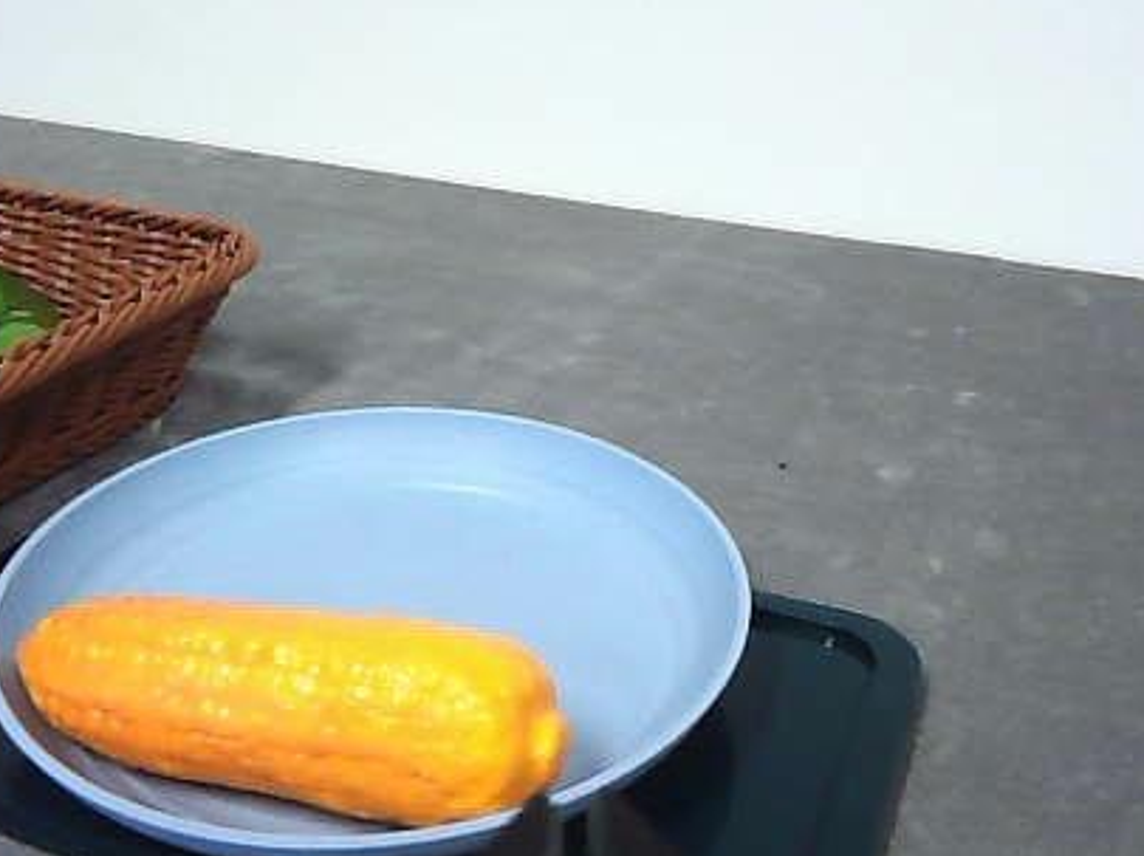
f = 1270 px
### Hit the black tray at (775, 795) from its left side, as seen in the image: would it move toward the picture's middle?
No.

### Which way, left or right, should you tell someone standing behind the camera and facing the same way to turn so the black tray at (775, 795) is straight ahead?
Right.

